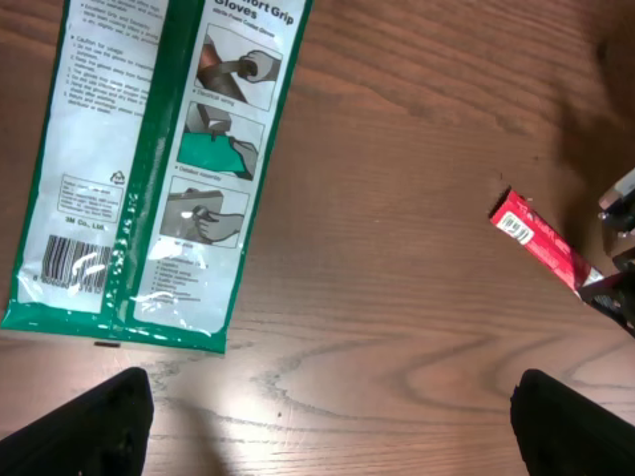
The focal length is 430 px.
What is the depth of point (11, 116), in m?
0.252
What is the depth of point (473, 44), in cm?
33.1
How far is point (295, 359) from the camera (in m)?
0.341
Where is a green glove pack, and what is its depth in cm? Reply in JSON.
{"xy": [170, 84], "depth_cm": 26.0}
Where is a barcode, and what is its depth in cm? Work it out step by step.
Location: (76, 259)
Edges: (70, 288), (80, 241)
Size in the image = sqrt((80 - 70)**2 + (288 - 241)**2) = 48 px
Physical size ~ 3.0 cm
Depth = focal length * physical size / size in the image = 430 * 3.0 / 48 = 26.9 cm
